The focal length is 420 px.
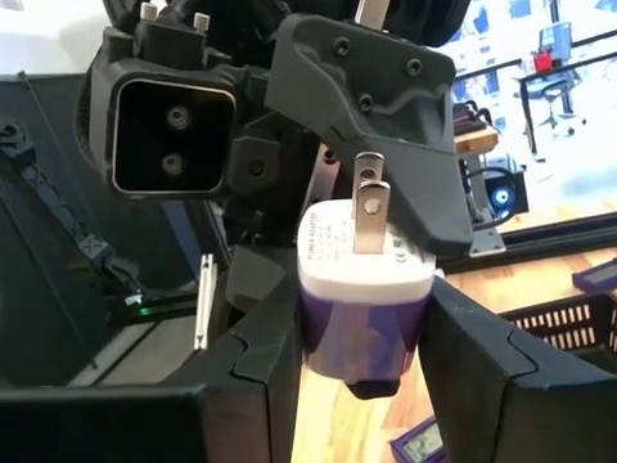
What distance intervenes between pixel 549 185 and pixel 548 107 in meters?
0.71

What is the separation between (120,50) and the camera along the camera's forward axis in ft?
0.48

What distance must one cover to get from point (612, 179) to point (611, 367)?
323.5 cm

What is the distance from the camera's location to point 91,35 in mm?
3497

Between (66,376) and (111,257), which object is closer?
(111,257)

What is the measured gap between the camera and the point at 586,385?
43 mm

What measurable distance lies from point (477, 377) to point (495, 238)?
1.945ft

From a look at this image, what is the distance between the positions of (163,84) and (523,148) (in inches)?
150.54

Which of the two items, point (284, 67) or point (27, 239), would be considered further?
point (27, 239)

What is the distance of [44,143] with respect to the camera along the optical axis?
2.60m

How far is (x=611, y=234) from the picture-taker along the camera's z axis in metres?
0.53

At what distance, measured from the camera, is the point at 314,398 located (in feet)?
1.47

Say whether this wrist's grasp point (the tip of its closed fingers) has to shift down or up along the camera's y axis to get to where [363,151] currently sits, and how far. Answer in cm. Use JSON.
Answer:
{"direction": "up", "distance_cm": 3.8}

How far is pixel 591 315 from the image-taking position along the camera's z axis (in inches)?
14.80

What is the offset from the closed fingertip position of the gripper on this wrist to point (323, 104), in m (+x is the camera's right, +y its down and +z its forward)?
(-0.011, -0.053, 0.009)

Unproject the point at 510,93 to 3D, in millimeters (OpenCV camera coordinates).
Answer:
(1666, -1136, 3348)

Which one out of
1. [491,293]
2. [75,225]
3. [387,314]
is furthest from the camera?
[75,225]

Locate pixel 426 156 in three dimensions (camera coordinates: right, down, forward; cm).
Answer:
(3.0, -1.9, 10.7)

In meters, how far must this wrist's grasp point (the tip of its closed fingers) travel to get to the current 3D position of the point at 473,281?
0.51

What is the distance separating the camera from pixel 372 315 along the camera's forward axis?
8.7 centimetres

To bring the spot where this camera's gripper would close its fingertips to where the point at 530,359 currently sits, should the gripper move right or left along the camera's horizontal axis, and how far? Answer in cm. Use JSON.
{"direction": "right", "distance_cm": 1.8}

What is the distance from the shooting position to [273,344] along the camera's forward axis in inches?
2.82

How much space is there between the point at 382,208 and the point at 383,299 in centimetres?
1.9

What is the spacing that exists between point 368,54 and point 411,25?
0.119ft

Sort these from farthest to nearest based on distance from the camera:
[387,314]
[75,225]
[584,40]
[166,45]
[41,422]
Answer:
[584,40] > [75,225] > [166,45] > [387,314] > [41,422]

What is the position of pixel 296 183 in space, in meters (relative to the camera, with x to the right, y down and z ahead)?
(-0.004, -0.018, 0.161)
